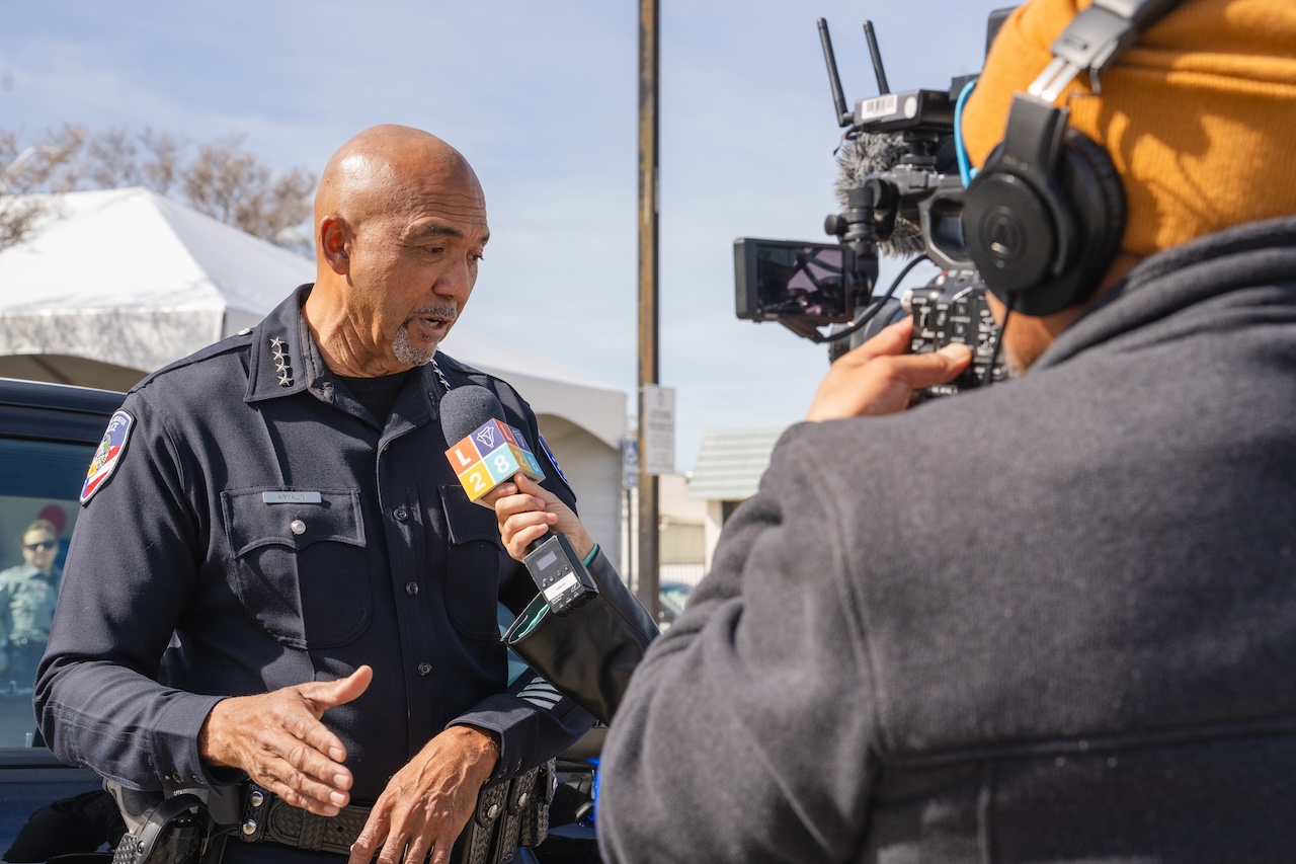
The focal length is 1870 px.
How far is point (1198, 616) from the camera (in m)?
1.188
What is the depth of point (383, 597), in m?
1.962
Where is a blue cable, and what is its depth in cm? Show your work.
Location: (959, 135)
Edges: (963, 84), (964, 188)
Apparent size = sqrt((964 - 963)^2 + (188 - 84)^2) = 104 px
True size: about 7.7 cm
Depth = focal length * true size / apparent size = 1870 * 7.7 / 104 = 138.5 cm
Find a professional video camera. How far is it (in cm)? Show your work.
Location: (887, 222)
Edges: (859, 344), (993, 12)
Apparent size = sqrt((993 - 859)^2 + (344 - 12)^2) = 358 px
True size: about 33.6 cm
Depth = focal length * true size / apparent size = 1870 * 33.6 / 358 = 175.5 cm
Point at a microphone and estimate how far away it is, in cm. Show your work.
Location: (495, 467)
Edges: (452, 389), (578, 608)
Apparent size = sqrt((578 - 452)^2 + (608 - 389)^2) = 253 px
True size: about 24.4 cm
Depth = focal length * true size / apparent size = 1870 * 24.4 / 253 = 180.3 cm
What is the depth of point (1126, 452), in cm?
119.7
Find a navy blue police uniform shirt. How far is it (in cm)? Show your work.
Location: (288, 569)
Edges: (70, 562), (529, 577)
Apparent size = sqrt((529 - 70)^2 + (577 - 562)^2) = 459 px
True size: about 47.4 cm
Depth = focal length * true size / apparent size = 1870 * 47.4 / 459 = 193.1 cm
